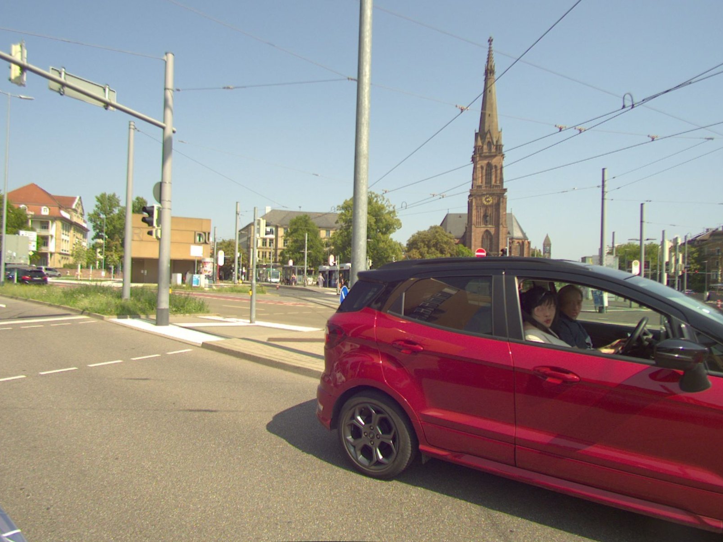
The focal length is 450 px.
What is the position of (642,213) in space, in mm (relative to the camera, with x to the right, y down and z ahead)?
(19935, -3963, 33435)

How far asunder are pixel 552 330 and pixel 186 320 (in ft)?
41.8

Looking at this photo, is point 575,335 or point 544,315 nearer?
point 575,335

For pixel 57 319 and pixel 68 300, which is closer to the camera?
pixel 57 319

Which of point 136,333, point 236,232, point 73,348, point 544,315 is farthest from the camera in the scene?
point 236,232

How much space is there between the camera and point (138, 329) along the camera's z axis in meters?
11.1

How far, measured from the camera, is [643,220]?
3347 cm

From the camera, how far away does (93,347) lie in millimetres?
8497

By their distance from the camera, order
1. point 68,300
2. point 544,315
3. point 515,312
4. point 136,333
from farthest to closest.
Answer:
point 68,300, point 136,333, point 544,315, point 515,312

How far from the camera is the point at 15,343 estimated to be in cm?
866

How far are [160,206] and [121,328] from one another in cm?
329

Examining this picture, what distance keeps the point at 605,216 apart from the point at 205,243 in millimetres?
40660

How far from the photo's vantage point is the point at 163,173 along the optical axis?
38.8 feet

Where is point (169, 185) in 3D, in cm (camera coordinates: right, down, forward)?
(-519, -223, 1184)

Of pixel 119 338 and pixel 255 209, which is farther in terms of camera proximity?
pixel 255 209

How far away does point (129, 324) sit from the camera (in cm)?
1205

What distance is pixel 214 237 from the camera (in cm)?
5487

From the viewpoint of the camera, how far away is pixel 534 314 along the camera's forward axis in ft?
13.3

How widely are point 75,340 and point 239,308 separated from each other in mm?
11414

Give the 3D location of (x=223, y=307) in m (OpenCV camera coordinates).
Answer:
(-6.62, 1.70, 21.13)

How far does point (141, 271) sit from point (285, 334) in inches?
1853

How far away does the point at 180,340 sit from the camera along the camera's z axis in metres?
9.34

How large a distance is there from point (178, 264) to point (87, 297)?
3733 cm
